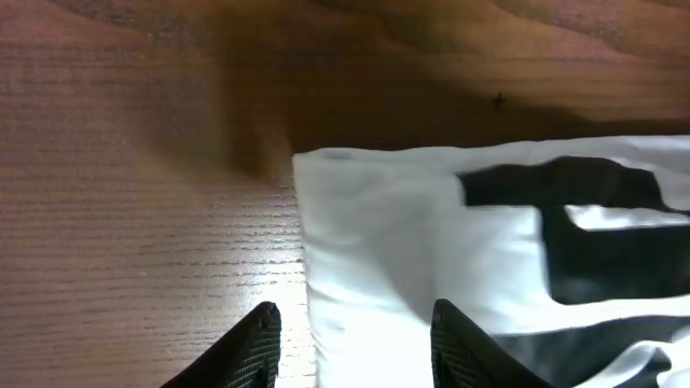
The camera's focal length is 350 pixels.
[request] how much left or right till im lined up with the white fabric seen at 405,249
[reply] 2.4 cm right.
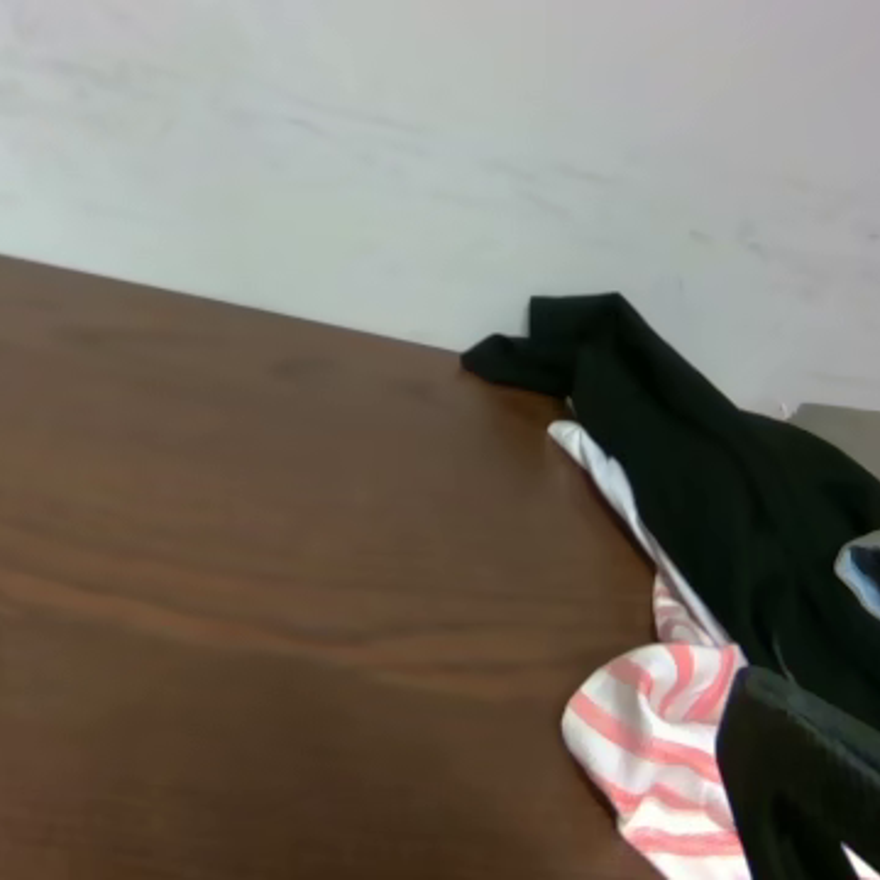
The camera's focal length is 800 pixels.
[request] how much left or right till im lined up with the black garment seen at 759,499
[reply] 22.5 cm right.
